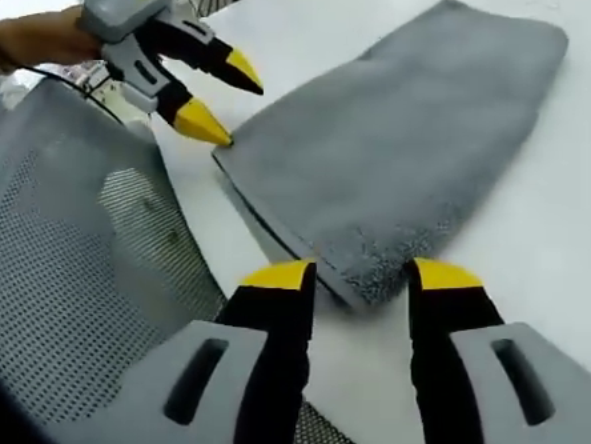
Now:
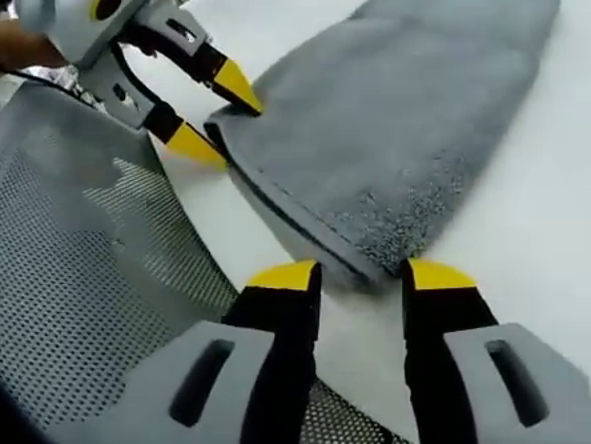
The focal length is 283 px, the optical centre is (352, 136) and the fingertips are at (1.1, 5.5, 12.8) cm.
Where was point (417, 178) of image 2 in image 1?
[405, 218]
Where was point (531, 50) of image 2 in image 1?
[532, 100]
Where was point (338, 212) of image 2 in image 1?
[328, 243]
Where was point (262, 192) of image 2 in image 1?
[261, 217]
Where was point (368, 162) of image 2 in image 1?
[361, 200]
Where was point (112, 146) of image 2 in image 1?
[120, 153]
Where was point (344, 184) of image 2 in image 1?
[336, 219]
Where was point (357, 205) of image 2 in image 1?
[347, 237]
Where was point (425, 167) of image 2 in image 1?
[415, 208]
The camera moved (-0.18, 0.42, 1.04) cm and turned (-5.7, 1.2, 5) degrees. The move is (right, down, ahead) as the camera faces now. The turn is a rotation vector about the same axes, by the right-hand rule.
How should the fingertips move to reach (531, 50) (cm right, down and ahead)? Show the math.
In image 1: (532, 100)
Lens distortion: too large to triangulate
Depth by eye ≈ 19.1 cm
Right of the camera ≈ 14.8 cm
Down from the camera ≈ -7.1 cm
From the fingertips = (right, down, depth) − fingertips = (14.8, -7.1, 19.1) − (1.1, 5.5, 12.8) = (13.7, -12.6, 6.3) cm
Is that point where the fingertips would close? no
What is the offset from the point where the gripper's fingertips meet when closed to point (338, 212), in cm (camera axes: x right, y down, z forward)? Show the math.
In image 1: (328, 243)
Lens distortion: small
Without the rotation = (328, 243) rotated by (5.7, -1.2, -5) degrees = (331, 214)
Shift in x = 331 − 338 = -7 px, too small to triangulate
Depth by eye ≈ 13.9 cm
Right of the camera ≈ -0.7 cm
Down from the camera ≈ 3.9 cm
From the fingertips = (right, down, depth) − fingertips = (-0.7, 3.9, 13.9) − (1.1, 5.5, 12.8) = (-1.8, -1.6, 1.1) cm
Is that point where the fingertips would close? maybe
